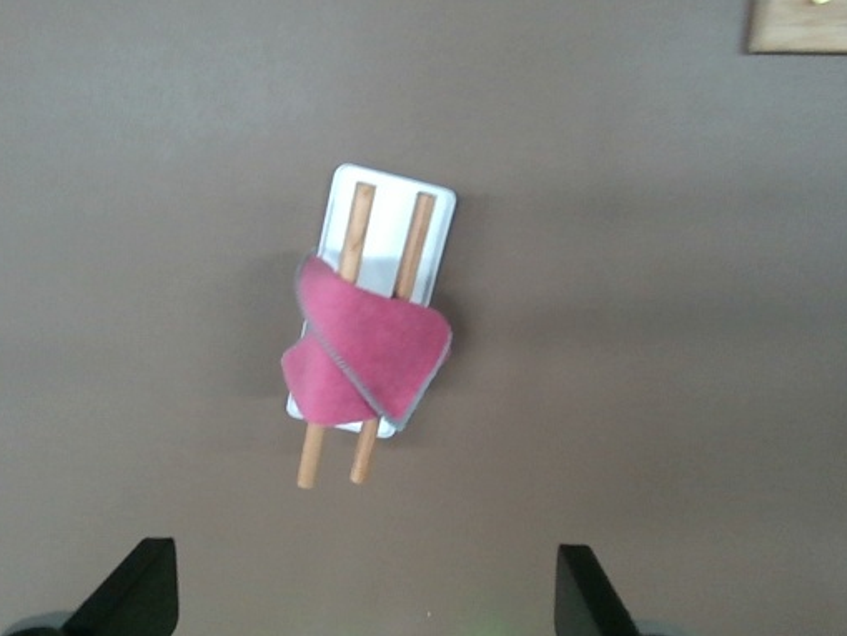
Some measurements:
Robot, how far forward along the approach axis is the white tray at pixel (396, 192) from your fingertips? 0.403 m
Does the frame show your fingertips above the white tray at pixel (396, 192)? no
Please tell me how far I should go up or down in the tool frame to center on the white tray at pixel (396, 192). up by 0.151 m
